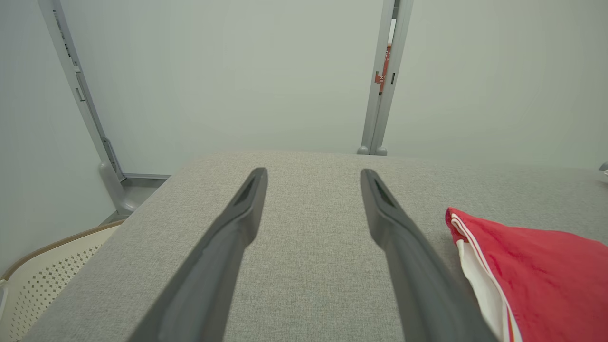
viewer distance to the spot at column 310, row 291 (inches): 9.2
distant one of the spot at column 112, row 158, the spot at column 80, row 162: spot at column 112, row 158
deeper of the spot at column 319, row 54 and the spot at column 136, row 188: spot at column 136, row 188
